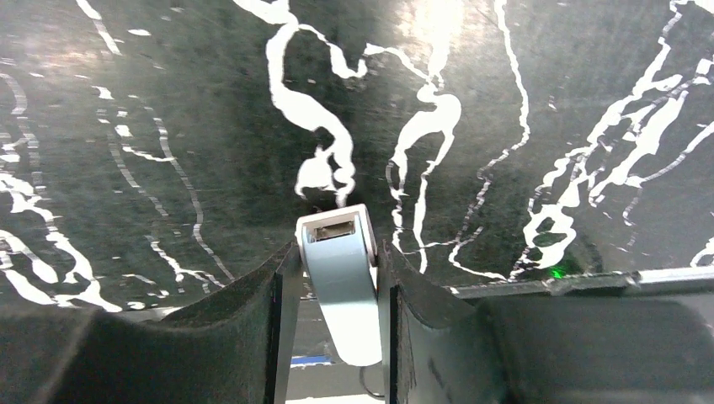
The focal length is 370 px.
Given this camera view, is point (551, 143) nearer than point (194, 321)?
No

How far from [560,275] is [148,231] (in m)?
0.207

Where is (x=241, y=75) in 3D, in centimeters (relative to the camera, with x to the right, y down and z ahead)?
(-3.8, -4.2, 11.8)

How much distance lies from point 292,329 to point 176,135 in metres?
0.080

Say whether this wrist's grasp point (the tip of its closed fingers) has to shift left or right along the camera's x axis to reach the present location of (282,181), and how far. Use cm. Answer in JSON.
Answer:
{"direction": "left", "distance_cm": 2.2}

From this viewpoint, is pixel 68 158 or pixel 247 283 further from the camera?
pixel 68 158

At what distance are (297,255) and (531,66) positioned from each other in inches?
4.09

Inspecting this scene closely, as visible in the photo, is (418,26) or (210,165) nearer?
(418,26)

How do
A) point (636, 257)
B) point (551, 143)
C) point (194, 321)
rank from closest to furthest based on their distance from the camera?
point (194, 321) < point (551, 143) < point (636, 257)

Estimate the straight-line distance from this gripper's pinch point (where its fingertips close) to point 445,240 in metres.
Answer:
0.055

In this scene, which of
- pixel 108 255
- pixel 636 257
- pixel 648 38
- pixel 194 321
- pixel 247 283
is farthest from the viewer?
pixel 636 257

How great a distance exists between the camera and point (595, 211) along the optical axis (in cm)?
16.7

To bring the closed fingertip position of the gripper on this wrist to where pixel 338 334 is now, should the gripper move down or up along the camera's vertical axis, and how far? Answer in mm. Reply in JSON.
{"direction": "down", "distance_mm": 34}

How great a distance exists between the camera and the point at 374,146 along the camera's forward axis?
137mm

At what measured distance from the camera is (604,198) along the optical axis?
0.533 feet

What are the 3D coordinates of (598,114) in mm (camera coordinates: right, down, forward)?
(90, -34, 135)

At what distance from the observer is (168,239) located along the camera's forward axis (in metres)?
0.162

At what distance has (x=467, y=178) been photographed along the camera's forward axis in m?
0.150

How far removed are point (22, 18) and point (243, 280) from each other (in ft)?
0.322

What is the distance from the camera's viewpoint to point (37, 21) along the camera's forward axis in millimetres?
104

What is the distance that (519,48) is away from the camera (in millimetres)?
117

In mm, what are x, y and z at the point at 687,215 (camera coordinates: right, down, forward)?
(158, 5, 173)

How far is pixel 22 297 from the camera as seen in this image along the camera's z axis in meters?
0.181

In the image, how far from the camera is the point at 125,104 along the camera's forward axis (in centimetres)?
12.1

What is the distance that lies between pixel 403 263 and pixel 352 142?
0.050 metres

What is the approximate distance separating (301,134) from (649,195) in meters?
0.157

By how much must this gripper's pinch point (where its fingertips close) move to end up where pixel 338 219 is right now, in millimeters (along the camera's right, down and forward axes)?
(0, -12, -10)
